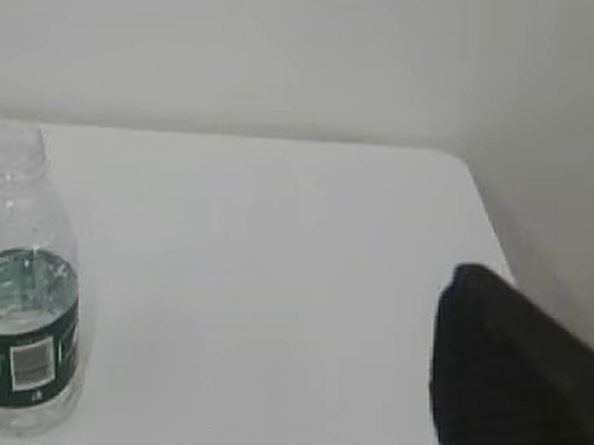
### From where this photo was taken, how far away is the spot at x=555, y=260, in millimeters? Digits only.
821

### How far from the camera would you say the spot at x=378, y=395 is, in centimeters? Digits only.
50.7

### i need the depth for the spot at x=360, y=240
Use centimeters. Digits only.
61.1

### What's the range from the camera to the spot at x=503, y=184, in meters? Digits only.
0.760

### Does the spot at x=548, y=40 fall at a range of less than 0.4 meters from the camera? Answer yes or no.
no

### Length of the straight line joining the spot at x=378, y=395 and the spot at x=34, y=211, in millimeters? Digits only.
226

